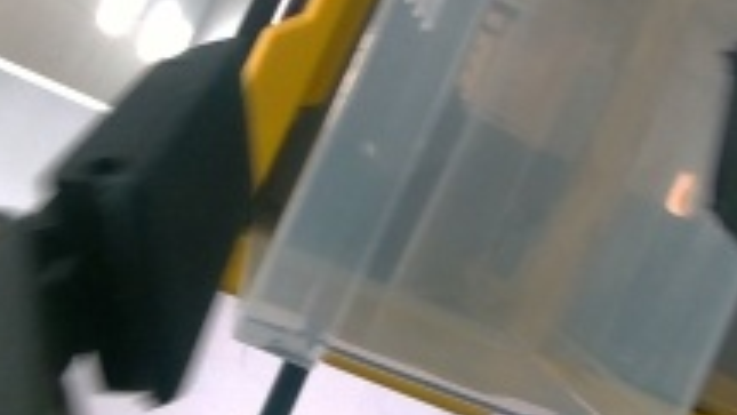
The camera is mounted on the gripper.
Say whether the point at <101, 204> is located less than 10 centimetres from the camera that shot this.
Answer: yes
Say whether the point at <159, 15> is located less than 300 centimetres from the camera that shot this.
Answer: yes
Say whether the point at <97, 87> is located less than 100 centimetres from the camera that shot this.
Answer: no
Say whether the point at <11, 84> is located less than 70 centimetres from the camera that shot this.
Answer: no
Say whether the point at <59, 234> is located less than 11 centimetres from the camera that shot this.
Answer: yes
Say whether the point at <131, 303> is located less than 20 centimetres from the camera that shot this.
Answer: yes
